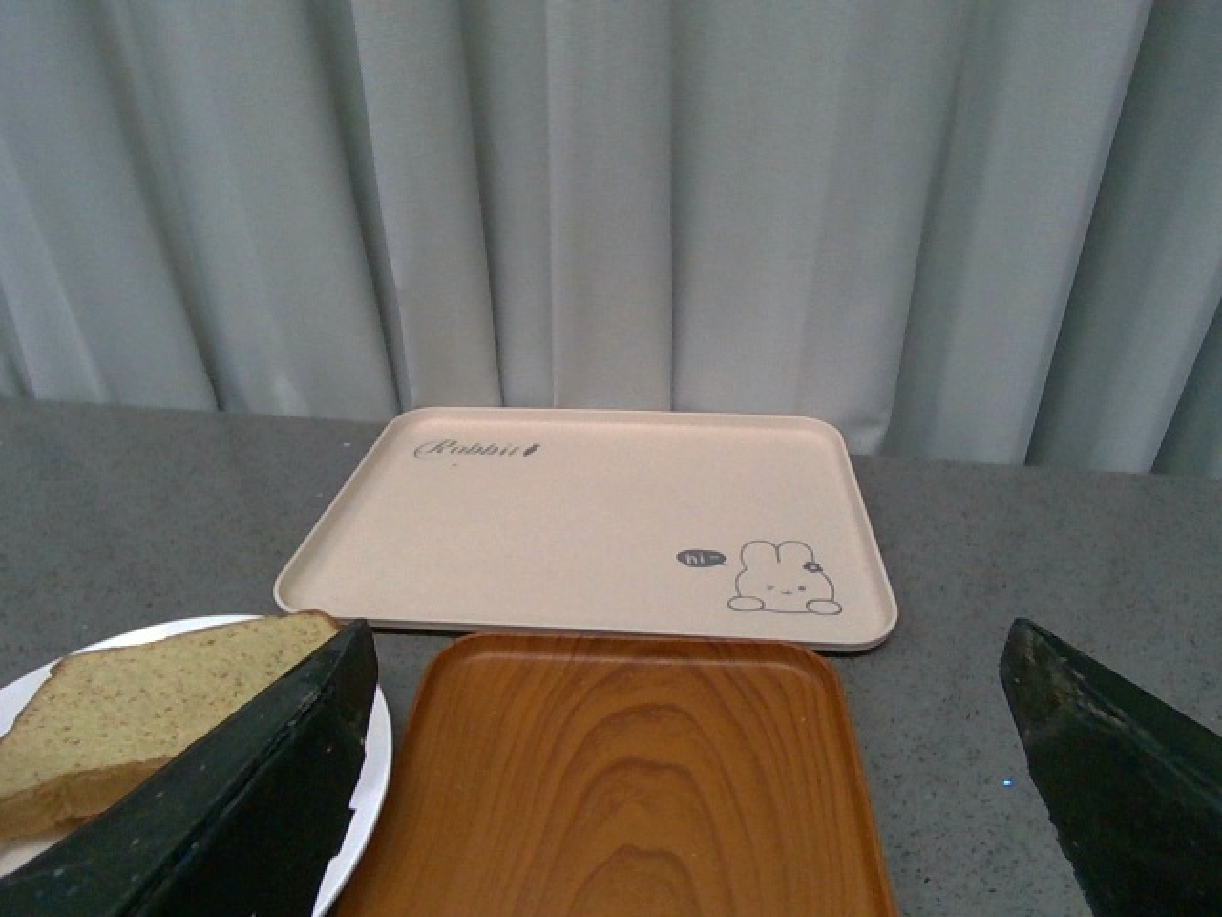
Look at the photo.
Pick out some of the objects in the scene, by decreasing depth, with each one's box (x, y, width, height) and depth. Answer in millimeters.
gray curtain: [0, 0, 1222, 476], 548 mm
pink rabbit tray: [275, 409, 622, 242], 537 mm
brown wooden tray: [340, 634, 555, 283], 365 mm
bread slice: [0, 611, 340, 230], 321 mm

